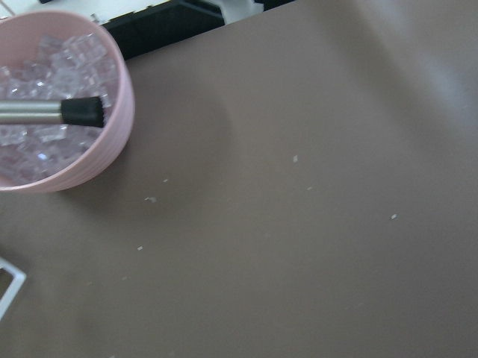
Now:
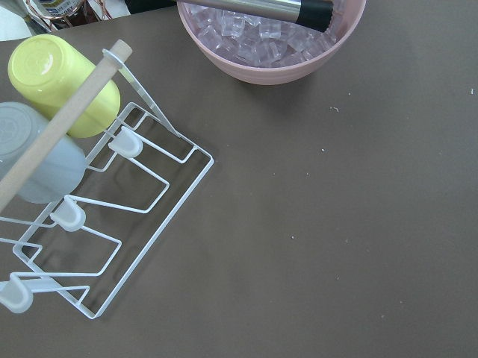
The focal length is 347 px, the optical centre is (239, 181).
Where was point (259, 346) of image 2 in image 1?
out of view
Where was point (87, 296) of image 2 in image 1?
out of view
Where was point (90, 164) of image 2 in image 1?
out of view
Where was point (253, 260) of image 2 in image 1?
out of view
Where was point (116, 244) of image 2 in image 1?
out of view
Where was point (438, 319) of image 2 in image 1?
out of view
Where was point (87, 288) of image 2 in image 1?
out of view
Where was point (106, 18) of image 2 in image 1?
out of view
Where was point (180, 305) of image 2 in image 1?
out of view
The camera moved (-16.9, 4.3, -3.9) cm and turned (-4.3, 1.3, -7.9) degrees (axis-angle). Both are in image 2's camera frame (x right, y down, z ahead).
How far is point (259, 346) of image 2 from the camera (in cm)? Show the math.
Match in image 1: out of view, so can't triangulate
Depth by eye ≈ 37.6 cm
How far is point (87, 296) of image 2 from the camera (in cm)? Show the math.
Match in image 1: out of view, so can't triangulate
Depth by eye ≈ 40.0 cm
